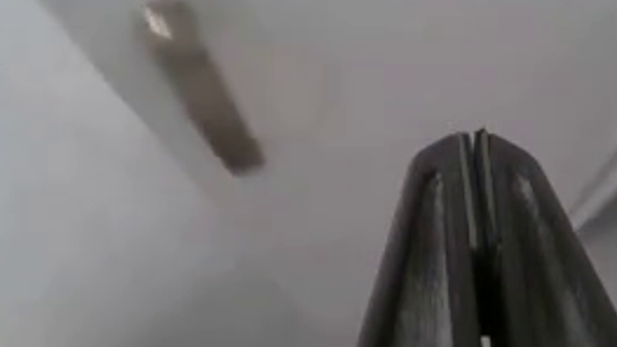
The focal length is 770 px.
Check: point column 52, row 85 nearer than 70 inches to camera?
Yep.
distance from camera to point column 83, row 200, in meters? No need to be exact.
1.08 meters.
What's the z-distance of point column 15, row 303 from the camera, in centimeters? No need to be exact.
106 centimeters.
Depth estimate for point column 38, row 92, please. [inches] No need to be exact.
45 inches.
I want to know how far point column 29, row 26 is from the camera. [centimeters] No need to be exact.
116 centimeters.
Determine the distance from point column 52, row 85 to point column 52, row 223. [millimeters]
196 millimeters.
